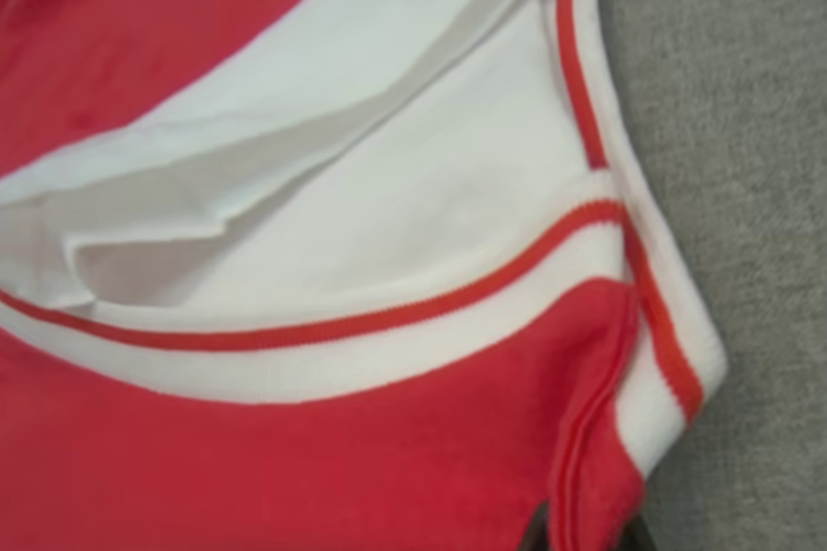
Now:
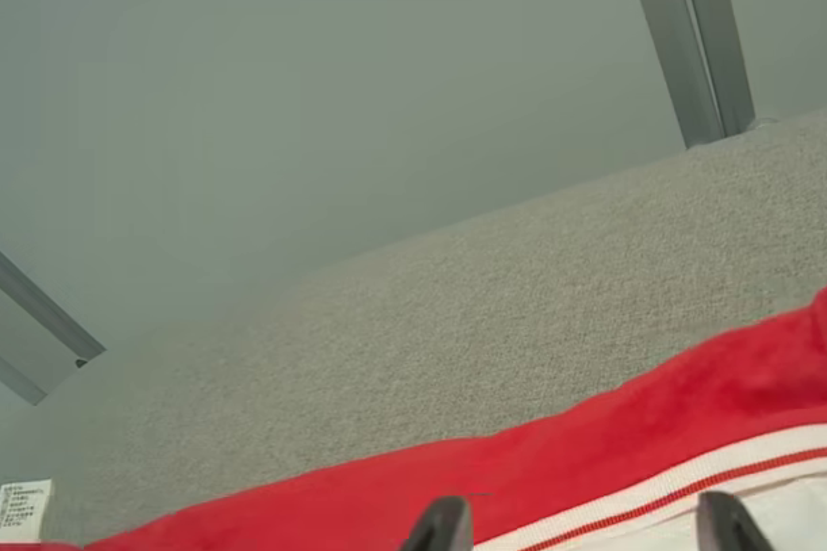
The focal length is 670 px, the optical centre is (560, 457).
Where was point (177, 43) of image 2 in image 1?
out of view
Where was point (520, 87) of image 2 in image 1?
out of view
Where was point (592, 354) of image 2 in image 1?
out of view
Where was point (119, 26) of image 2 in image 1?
out of view
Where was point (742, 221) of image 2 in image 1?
out of view
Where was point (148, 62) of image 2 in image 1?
out of view
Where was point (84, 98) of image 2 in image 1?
out of view
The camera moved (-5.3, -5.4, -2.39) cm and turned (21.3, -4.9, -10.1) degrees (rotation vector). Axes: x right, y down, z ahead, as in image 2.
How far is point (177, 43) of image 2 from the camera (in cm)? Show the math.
In image 1: out of view, so can't triangulate
Estimated depth ≈ 62.9 cm
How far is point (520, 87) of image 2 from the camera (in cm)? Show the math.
In image 1: out of view, so can't triangulate
Estimated depth ≈ 62.6 cm
